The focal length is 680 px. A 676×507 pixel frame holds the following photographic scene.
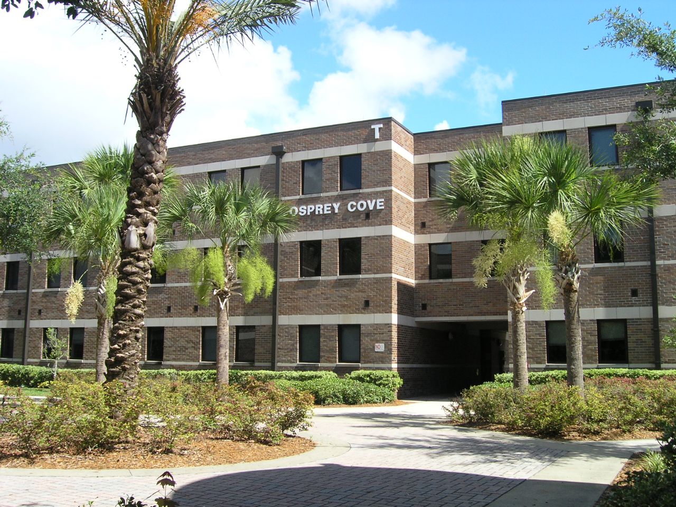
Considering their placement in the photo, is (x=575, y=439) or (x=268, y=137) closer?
(x=575, y=439)

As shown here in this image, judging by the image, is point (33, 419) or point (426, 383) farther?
point (426, 383)

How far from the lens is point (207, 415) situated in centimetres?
1153

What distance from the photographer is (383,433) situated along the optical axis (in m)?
14.2

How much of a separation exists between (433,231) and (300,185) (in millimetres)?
5784

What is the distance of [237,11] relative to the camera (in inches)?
528

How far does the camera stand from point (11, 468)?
8.96 metres

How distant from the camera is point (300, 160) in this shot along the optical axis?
2819 cm

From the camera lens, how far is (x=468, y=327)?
31344 millimetres

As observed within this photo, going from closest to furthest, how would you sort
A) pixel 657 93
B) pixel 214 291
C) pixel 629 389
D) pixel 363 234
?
pixel 657 93
pixel 629 389
pixel 214 291
pixel 363 234

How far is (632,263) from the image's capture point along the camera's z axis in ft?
76.6

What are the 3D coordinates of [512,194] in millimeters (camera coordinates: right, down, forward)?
(3896, -1318, 15164)

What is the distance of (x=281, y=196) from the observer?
28234 mm

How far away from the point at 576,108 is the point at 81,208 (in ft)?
57.8

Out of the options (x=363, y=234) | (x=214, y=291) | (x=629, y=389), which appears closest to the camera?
(x=629, y=389)

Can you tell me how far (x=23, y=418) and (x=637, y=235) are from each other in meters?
20.5

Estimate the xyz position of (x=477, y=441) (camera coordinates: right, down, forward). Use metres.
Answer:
(2.60, 3.52, 12.65)

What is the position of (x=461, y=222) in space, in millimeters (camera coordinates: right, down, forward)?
(4905, -1229, 26938)

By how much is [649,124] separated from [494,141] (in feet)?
20.8

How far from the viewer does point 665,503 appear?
5.84m

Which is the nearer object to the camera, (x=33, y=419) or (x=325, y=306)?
(x=33, y=419)

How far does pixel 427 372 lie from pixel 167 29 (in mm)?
19718

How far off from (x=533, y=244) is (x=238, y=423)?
840 centimetres
